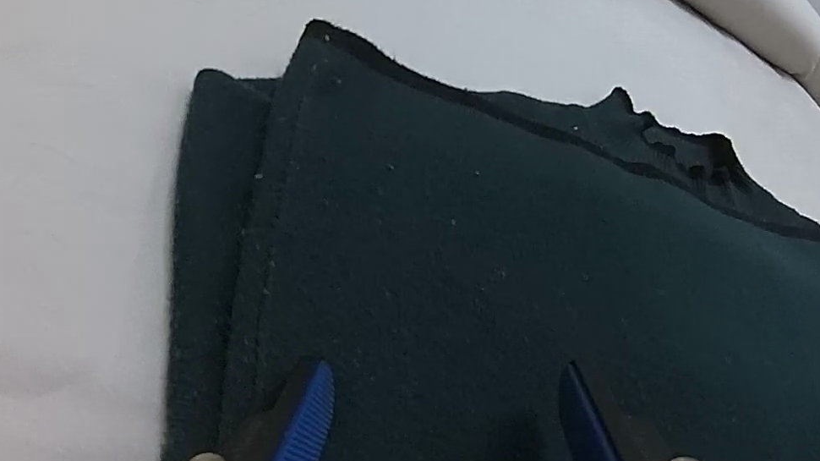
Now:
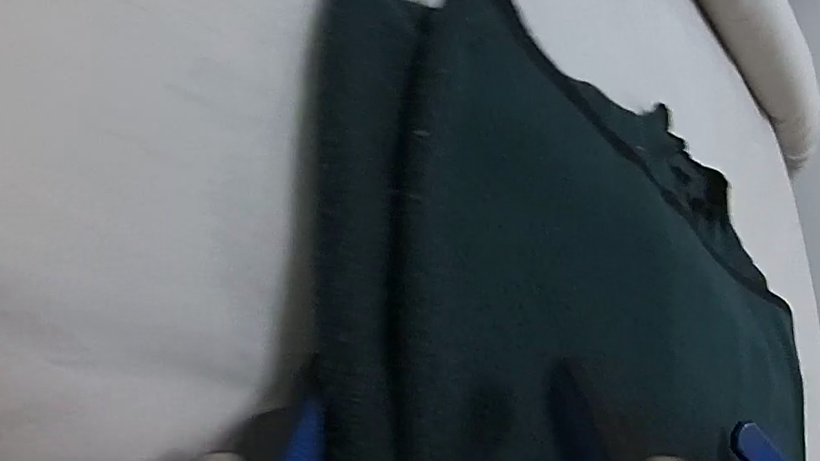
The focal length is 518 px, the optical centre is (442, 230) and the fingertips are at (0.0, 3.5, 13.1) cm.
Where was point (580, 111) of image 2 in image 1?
[483, 113]
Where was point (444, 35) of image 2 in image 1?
[284, 89]
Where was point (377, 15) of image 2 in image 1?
[225, 97]
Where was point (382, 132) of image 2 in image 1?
[230, 185]
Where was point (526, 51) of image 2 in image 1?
[393, 77]
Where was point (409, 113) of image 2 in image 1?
[259, 163]
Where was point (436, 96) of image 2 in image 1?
[275, 141]
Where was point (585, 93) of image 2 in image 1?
[494, 98]
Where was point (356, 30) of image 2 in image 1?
[199, 114]
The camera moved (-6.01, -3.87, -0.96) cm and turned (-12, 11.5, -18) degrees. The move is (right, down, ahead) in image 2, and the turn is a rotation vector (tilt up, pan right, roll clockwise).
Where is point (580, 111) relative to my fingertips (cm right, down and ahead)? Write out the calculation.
Match in image 1: (483, 113)
Lens distortion: small
Without the rotation = (483, 113) rotated by (12, -11.5, 18) degrees = (434, -3)
Parallax in x = 434 - 580 = -146 px
Pixels from centre = 434 - 442 = -8 px
Depth = (focal length × move right - pixels from centre × move ahead) / parallax = (518 × (-6.01) - (-8) × (-0.96)) / (-146) = (-3113.18 - 7.68) / (-146) = -3120.86 / (-146) = 21.4 cm
Right of the camera ≈ 6.0 cm
Down from the camera ≈ -5.2 cm
From the fingertips = (right, down, depth) - fingertips = (6.0, -5.2, 21.4) - (0.0, 3.5, 13.1) = (6.0, -8.7, 8.3) cm
Would closing now pinch that exact spot? no
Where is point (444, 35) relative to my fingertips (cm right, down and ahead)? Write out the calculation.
Match in image 1: (284, 89)
Lens distortion: small
Without the rotation = (284, 89) rotated by (12, -11.5, 18) degrees = (222, -123)
Parallax in x = 222 - 444 = -222 px
Pixels from centre = 222 - 442 = -220 px
Depth = (focal length × move right - pixels from centre × move ahead) / parallax = (518 × (-6.01) - (-220) × (-0.96)) / (-222) = (-3113.18 - 211.2) / (-222) = -3324.38 / (-222) = 15.0 cm
Right of the camera ≈ 0.1 cm
Down from the camera ≈ -5.9 cm
From the fingertips = (right, down, depth) - fingertips = (0.1, -5.9, 15.0) - (0.0, 3.5, 13.1) = (0.1, -9.4, 1.9) cm
Would closing now pinch that exact spot? no
